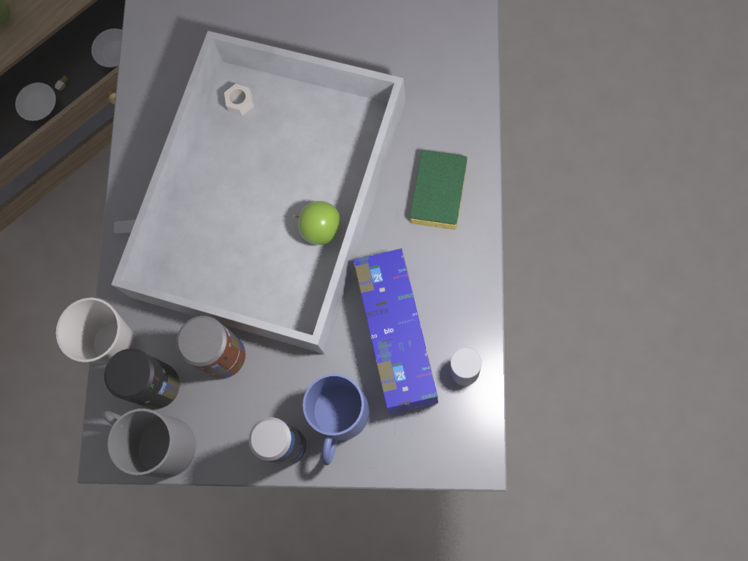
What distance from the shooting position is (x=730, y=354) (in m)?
2.136

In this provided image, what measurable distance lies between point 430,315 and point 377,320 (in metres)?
0.102

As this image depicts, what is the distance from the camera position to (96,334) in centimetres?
127.6

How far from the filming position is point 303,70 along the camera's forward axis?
4.306 feet

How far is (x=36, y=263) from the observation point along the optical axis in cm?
233.1

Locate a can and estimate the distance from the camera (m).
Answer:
[141, 379], 1.134 m

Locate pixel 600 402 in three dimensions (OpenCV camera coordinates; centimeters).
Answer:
(54.4, 29.4, 213.1)

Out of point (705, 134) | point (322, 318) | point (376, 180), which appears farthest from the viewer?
point (705, 134)

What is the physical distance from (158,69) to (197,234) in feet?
0.924

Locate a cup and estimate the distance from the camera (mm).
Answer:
(92, 331), 1266 mm

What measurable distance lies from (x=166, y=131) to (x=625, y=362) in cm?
129.4

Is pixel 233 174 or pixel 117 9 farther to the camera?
pixel 117 9

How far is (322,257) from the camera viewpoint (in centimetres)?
128.1

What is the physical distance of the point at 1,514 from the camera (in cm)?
217.5

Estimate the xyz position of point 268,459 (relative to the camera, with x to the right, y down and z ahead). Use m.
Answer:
(-0.129, 0.219, 1.087)

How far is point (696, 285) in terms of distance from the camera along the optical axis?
2183 mm

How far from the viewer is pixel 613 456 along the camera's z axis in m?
2.098

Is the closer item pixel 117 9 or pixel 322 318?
pixel 322 318

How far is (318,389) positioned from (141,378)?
23.3 cm
